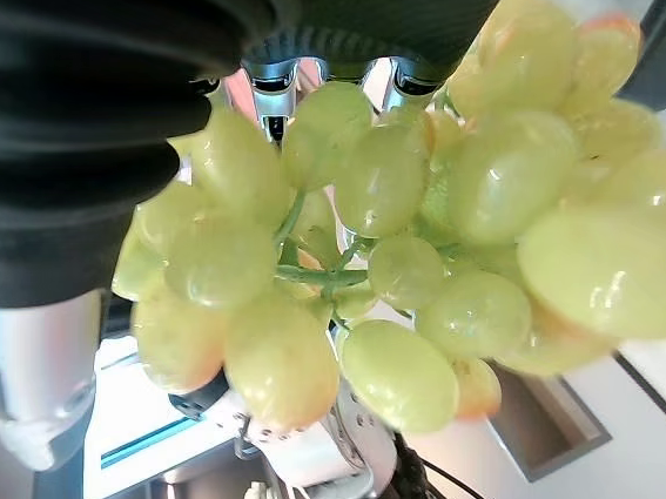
What's the depth of the point at [317, 40] in this frame? -> ~9.6 cm.
What's the z-distance of the point at [49, 22] from the camera? -> ~3.6 cm.
dist the point at [619, 199] to the point at [493, 183]? -> ~2.4 cm.
How far is the point at [619, 199] from where the picture was taken? -> ~8.0 cm.
